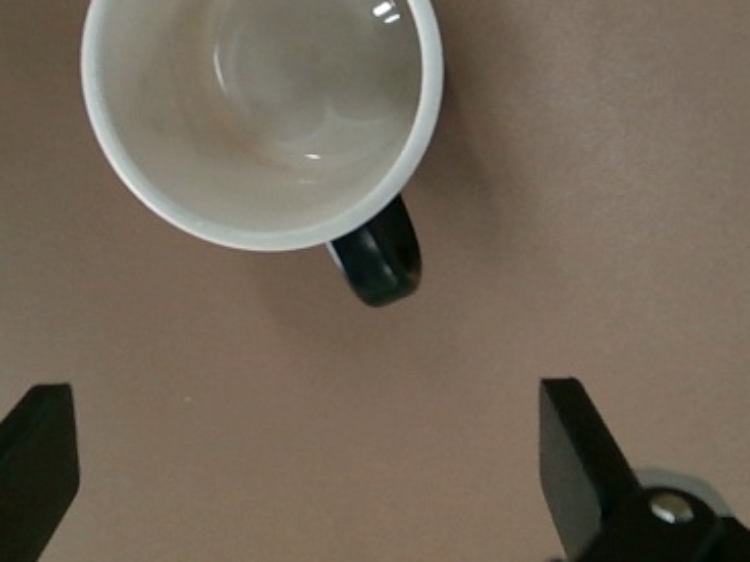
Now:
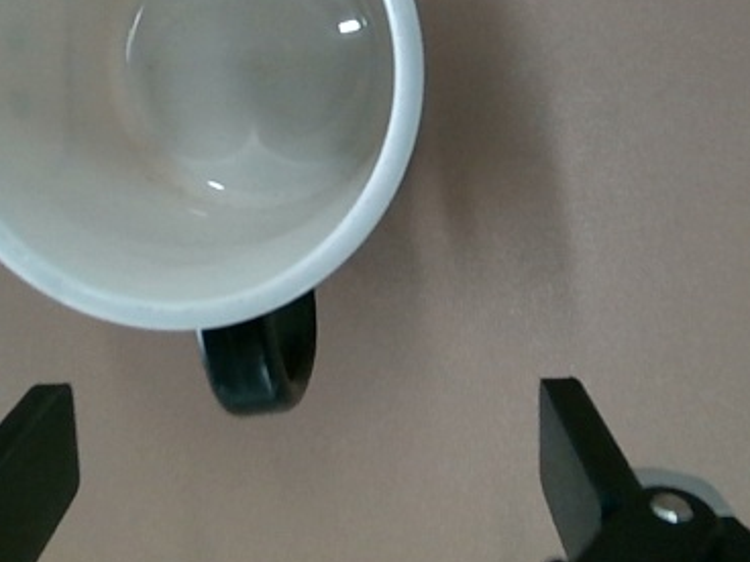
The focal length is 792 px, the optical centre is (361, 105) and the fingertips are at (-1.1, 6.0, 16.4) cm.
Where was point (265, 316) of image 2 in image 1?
[369, 224]
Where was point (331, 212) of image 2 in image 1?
[397, 147]
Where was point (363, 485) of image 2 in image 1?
[490, 360]
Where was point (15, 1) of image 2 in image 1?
[137, 52]
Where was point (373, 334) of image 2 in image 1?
[466, 240]
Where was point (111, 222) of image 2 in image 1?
[245, 195]
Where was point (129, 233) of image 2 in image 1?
[260, 198]
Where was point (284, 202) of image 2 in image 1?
[367, 154]
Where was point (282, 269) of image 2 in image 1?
[369, 190]
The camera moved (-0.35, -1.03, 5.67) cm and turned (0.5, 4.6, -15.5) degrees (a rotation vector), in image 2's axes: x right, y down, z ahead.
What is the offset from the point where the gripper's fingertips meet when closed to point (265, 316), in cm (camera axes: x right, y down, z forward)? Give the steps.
In image 1: (369, 224)
Lens distortion: small
With the camera's turn undone = (369, 224) rotated by (-0.5, -4.6, 15.5) degrees = (273, 221)
Parallax in y = 221 - 316 = -95 px
Pixels from centre = 221 - 105 = 116 px
Depth = (focal length * move down - pixels from centre * move ahead) / parallax = (792 * (-1.03) - 116 * 5.67) / (-95) = (-815.76 - 657.72) / (-95) = -1473.48 / (-95) = 15.5 cm
Right of the camera = (x - centre x) * depth / focal length = (265 - 361) * 15.5 / 792 = -1.9 cm
Down from the camera = (y - centre y) * depth / focal length = (316 - 105) * 15.5 / 792 = 4.1 cm
Offset = (right, down, depth) - fingertips = (-1.9, 4.1, 15.5) - (-1.1, 6.0, 16.4) = (-0.8, -1.9, -0.9) cm
Is that point where the fingertips would close? no
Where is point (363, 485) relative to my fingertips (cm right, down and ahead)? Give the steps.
In image 1: (490, 360)
Lens distortion: small
With the camera's turn undone = (490, 360) rotated by (-0.5, -4.6, 15.5) degrees = (353, 383)
Parallax in y = 383 - 485 = -102 px
Pixels from centre = 383 - 105 = 278 px
Depth = (focal length * move down - pixels from centre * move ahead) / parallax = (792 * (-1.03) - 278 * 5.67) / (-102) = (-815.76 - 1576.26) / (-102) = -2392.02 / (-102) = 23.5 cm
Right of the camera = (x - centre x) * depth / focal length = (363 - 361) * 23.5 / 792 = 0.1 cm
Down from the camera = (y - centre y) * depth / focal length = (485 - 105) * 23.5 / 792 = 11.3 cm
Offset = (right, down, depth) - fingertips = (0.1, 11.3, 23.5) - (-1.1, 6.0, 16.4) = (1.2, 5.3, 7.1) cm
Is that point where the fingertips would close? no
